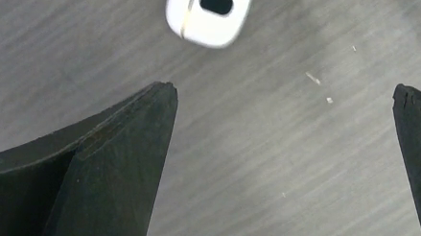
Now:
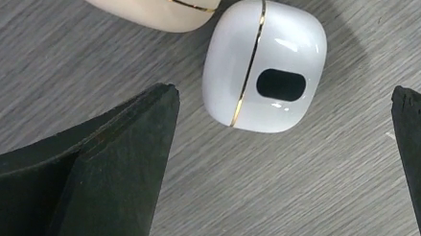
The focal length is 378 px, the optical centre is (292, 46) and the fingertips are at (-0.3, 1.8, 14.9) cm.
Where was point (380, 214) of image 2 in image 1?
[304, 152]
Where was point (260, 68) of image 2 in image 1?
out of view
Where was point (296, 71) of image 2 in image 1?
out of view
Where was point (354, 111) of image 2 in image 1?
[279, 50]
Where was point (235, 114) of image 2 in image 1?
[184, 22]
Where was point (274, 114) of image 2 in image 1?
[211, 25]
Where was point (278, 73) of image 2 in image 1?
out of view
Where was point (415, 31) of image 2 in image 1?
out of view
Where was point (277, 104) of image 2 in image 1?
[212, 15]
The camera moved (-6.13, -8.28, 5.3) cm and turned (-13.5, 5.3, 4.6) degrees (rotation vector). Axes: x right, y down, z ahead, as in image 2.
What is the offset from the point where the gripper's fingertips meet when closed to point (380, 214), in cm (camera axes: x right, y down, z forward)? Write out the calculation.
In image 1: (304, 152)
Lens distortion: small
Corrected for the turn = (304, 152) rotated by (13.5, -5.3, -4.6) degrees = (274, 60)
Disparity in y = 60 - 214 = -154 px
Pixels from centre = 60 - 46 = 14 px
Depth = (focal length × move down - pixels from centre × move ahead) / disparity = (378 × (-8.28) - 14 × 5.3) / (-154) = (-3129.84 - 74.2) / (-154) = -3204.04 / (-154) = 20.8 cm
Right of the camera = (x - centre x) × depth / focal length = (380 - 292) × 20.8 / 378 = 4.8 cm
Down from the camera = (y - centre y) × depth / focal length = (214 - 46) × 20.8 / 378 = 9.2 cm
From the fingertips = (right, down, depth) - fingertips = (4.8, 9.2, 20.8) - (-0.3, 1.8, 14.9) = (5.1, 7.4, 5.9) cm
Would closing now pinch that exact spot? no
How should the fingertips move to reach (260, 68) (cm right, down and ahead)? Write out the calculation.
In image 1: out of view, so can't triangulate
Depth by eye ≈ 13.9 cm
Right of the camera = (x - centre x) × depth / focal length = (260 - 292) × 13.9 / 378 = -1.2 cm
Down from the camera = (y - centre y) × depth / focal length = (68 - 46) × 13.9 / 378 = 0.8 cm
From the fingertips = (right, down, depth) - fingertips = (-1.2, 0.8, 13.9) - (-0.3, 1.8, 14.9) = (-0.9, -1.0, -1.0) cm
Would closing now pinch that exact spot? maybe
